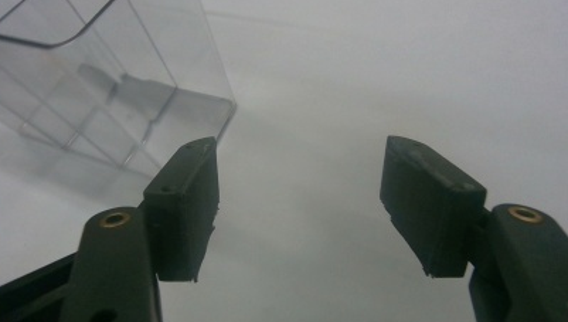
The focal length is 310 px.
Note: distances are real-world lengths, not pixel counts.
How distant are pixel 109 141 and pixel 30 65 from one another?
0.141 feet

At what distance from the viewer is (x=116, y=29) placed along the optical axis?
87 mm

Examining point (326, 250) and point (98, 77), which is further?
point (326, 250)

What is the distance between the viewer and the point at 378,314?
116 mm

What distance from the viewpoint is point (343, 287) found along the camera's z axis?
122 mm

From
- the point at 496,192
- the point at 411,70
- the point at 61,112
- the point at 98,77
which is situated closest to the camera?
the point at 98,77

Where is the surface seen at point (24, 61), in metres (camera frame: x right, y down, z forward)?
(-0.074, -0.028, 0.086)

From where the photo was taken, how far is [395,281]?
0.12m

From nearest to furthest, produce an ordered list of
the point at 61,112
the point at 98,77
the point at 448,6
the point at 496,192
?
the point at 98,77
the point at 61,112
the point at 496,192
the point at 448,6

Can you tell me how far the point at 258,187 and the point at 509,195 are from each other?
0.11 meters

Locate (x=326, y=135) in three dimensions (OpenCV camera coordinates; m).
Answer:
(0.022, -0.013, 0.160)

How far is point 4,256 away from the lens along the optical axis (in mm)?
143

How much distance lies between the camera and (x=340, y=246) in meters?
0.13

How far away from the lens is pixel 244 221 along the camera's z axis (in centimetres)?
14.0

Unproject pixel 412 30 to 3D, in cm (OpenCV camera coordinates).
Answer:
(8.0, -8.1, 19.3)

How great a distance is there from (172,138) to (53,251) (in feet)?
0.26

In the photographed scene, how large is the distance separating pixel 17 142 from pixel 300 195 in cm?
17.3

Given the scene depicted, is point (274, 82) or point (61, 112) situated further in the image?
point (274, 82)

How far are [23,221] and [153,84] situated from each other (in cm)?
11.1

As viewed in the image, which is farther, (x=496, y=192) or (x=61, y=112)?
(x=496, y=192)

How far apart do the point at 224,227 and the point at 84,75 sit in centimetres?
8.2

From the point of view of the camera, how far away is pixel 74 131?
132 mm

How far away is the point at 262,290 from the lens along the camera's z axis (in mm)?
124
